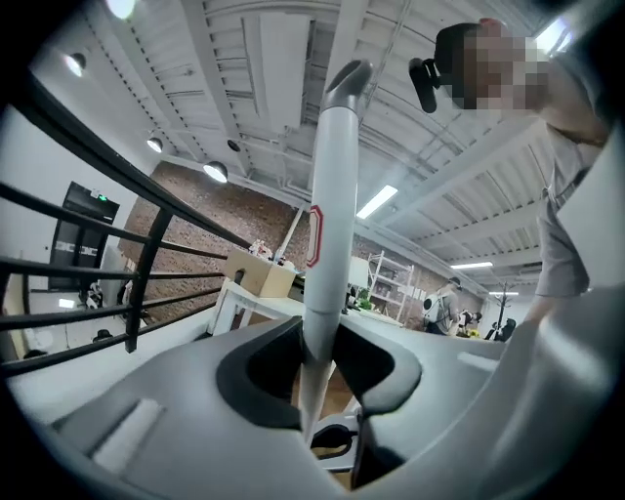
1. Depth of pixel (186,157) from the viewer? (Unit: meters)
It's 3.677 meters away.
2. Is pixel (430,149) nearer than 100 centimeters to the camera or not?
No
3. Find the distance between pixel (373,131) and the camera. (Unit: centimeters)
Its depth is about 171.7 centimeters.
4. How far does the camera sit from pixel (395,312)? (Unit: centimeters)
Around 360.7 centimeters.
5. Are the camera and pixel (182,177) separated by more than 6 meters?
No
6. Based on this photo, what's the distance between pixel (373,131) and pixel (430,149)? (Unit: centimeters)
My estimate is 85.4 centimeters.
